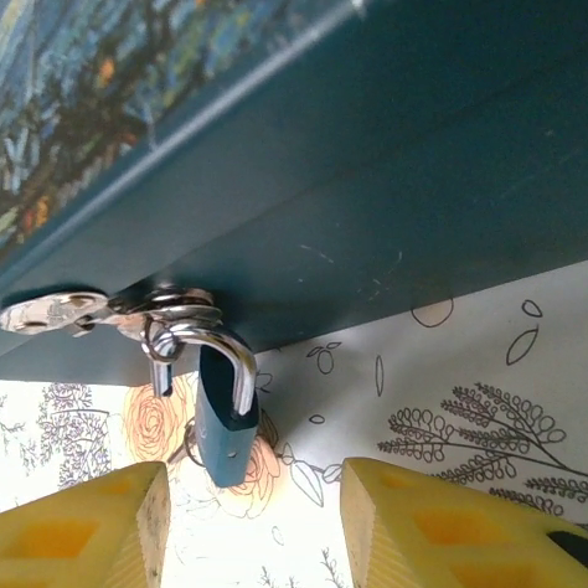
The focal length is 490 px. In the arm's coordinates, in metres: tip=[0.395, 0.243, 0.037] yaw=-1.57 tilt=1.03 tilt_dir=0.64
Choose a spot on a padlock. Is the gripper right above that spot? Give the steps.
Padlock: pixel (221, 422)
Going straight down, the gripper lands at: (326, 477)
Error right in the picture ≈ -0.007 m
Error up in the picture ≈ 0.012 m
Picture right, in the arm's axes = (cos(yaw), sin(yaw)) = (cos(-1.57), sin(-1.57)) = (0.001, -1.000)
Picture up, in the arm's axes = (-sin(yaw), cos(yaw)) = (1.000, 0.001)
Move = error right · picture right + error up · picture up = -0.007 · (0.001, -1.000) + 0.012 · (1.000, 0.001) = (0.012, 0.007) m
Target = tip + move = (0.395, 0.243) + (0.012, 0.007) = (0.407, 0.250) m
Length of the move = √(0.012² + 0.007²) = 0.014 m
Lined up (within 0.02 m)? 0.014 < 0.02, so yes
